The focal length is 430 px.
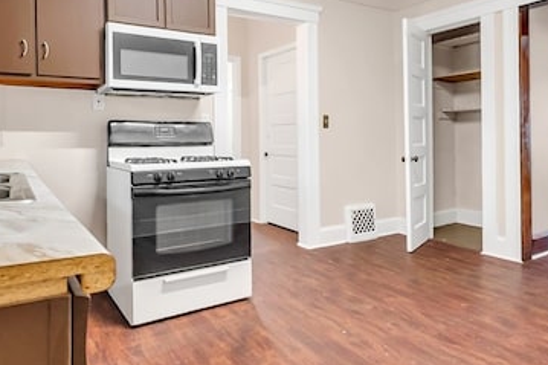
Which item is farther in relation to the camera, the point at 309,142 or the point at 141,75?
the point at 309,142

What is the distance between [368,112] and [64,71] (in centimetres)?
291

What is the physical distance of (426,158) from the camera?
4172mm

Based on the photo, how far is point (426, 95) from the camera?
408cm

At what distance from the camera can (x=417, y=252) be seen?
12.7 ft

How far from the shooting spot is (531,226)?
3.70 meters

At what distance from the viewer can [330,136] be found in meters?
4.11

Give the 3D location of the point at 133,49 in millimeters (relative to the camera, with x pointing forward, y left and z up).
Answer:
(2601, 880, 841)

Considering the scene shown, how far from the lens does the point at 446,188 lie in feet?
17.1

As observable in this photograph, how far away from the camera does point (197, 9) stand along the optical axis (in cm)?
287

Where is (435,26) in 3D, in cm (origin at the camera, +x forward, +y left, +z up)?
(395, -157, 151)

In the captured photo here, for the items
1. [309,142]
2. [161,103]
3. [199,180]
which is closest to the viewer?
[199,180]

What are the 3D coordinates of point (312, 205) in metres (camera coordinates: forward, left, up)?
(4.04, -0.36, -0.19)

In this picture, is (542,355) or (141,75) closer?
(542,355)

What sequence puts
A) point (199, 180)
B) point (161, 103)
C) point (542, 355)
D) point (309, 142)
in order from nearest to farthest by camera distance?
point (542, 355)
point (199, 180)
point (161, 103)
point (309, 142)

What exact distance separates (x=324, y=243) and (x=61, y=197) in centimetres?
230

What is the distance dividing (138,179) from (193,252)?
0.55m

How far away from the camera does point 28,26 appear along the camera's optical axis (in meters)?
2.36

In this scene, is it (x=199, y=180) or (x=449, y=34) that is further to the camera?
(x=449, y=34)

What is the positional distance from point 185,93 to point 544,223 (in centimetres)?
341

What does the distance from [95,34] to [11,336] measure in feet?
7.69

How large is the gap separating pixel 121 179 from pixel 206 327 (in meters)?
0.98

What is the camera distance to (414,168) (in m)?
3.81
